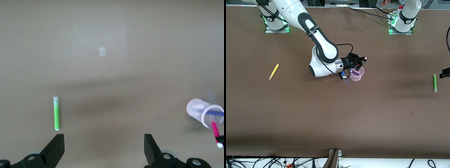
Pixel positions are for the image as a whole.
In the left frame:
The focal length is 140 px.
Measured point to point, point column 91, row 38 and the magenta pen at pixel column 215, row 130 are 55 centimeters apart.
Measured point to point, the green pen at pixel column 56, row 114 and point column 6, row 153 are 27 centimeters apart.
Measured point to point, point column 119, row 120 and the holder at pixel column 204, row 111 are 32 centimeters apart.
